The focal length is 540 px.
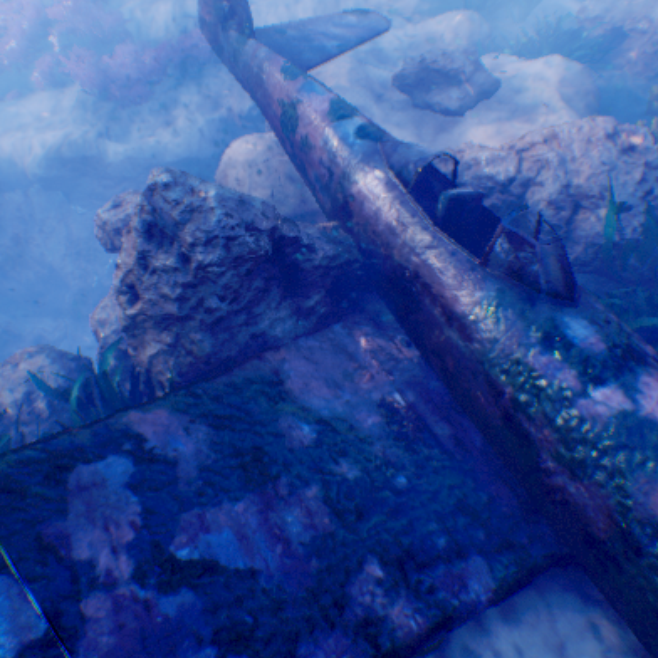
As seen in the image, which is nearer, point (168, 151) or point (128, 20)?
point (168, 151)

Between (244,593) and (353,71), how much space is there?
30.0ft

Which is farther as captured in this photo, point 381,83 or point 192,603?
point 381,83

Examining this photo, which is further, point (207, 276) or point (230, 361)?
point (230, 361)

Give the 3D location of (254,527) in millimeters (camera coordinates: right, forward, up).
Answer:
(-533, 3871, -1338)

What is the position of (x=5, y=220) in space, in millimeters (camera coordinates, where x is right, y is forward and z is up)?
(-8024, 12453, 2691)

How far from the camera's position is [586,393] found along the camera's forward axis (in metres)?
4.12

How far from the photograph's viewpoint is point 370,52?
10873mm

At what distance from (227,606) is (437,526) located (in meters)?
1.67

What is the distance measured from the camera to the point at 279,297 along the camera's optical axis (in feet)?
18.0

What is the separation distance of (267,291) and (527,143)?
12.8ft

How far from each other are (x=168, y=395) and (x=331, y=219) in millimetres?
2993

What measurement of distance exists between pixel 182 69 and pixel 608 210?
12.2 m

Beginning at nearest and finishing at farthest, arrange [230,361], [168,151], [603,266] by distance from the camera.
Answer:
[230,361] → [603,266] → [168,151]

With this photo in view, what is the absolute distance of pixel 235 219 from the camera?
15.7 feet

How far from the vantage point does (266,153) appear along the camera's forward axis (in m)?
7.80

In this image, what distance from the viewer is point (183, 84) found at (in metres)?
14.1

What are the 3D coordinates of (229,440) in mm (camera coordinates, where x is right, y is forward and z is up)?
(-806, 4337, -854)

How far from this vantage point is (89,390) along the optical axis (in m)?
5.57

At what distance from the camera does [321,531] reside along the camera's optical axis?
4029mm

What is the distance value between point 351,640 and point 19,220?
1295 centimetres

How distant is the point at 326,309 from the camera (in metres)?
5.91

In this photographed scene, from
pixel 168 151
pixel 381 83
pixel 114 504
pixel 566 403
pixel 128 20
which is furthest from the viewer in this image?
pixel 128 20
